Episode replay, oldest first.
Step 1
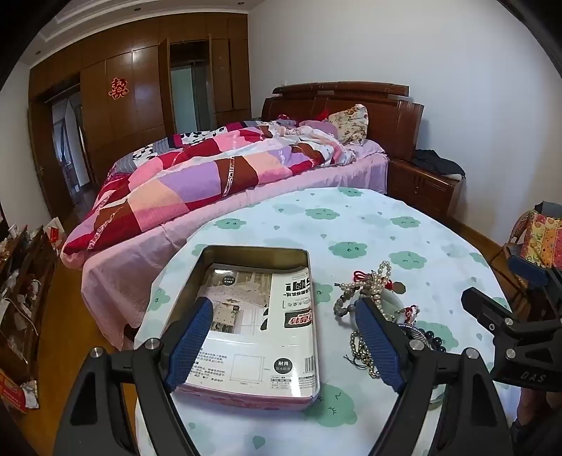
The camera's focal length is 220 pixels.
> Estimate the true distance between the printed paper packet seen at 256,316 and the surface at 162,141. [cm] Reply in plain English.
It comes to 205 cm.
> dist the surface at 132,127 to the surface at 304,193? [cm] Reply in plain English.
Approximately 303 cm.
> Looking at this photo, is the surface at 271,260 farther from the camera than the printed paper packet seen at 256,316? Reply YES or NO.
YES
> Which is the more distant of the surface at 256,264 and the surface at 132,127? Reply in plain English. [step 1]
The more distant is the surface at 132,127.
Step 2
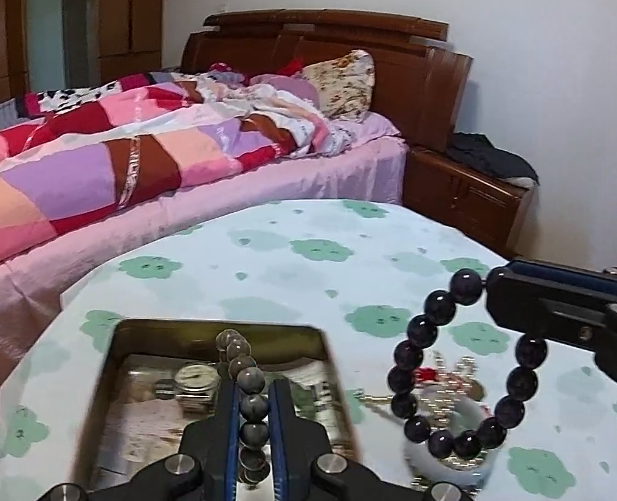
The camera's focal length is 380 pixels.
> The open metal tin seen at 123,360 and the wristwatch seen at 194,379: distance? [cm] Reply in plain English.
~6 cm
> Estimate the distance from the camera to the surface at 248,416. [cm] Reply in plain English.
The depth is 11 cm.
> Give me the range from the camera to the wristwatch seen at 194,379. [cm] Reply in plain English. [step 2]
Approximately 23 cm.
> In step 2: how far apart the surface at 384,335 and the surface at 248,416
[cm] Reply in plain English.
23 cm
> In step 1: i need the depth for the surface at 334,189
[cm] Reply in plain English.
Estimated at 52 cm.
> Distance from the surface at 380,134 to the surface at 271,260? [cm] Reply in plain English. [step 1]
That's roughly 162 cm.
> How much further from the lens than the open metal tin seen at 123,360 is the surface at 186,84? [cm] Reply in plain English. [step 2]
by 113 cm
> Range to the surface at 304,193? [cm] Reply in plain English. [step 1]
That's 53 cm.
